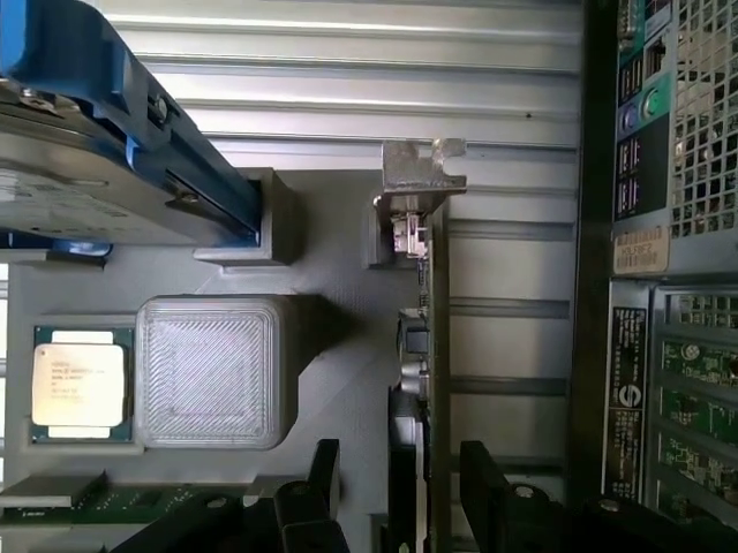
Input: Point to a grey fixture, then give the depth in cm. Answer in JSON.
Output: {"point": [334, 265], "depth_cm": 22.1}
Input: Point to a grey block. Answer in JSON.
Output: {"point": [215, 370]}
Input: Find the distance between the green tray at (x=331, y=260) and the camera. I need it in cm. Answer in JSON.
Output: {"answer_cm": null}
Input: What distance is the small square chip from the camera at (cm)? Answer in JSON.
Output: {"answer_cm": 20.3}
